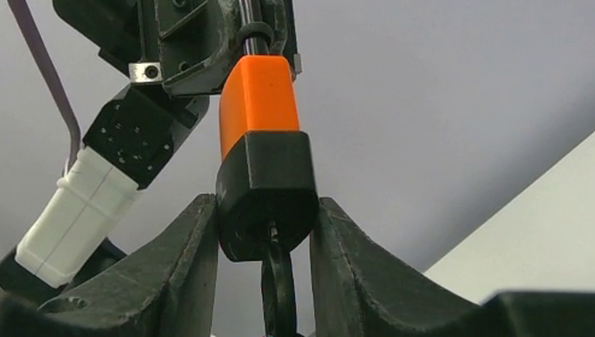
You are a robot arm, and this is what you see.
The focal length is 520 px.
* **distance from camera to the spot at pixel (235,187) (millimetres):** 123
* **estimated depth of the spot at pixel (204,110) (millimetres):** 383
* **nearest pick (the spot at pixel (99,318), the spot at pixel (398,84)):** spot at pixel (99,318)
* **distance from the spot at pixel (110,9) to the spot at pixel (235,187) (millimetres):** 224
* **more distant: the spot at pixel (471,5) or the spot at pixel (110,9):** spot at pixel (471,5)
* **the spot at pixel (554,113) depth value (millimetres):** 853
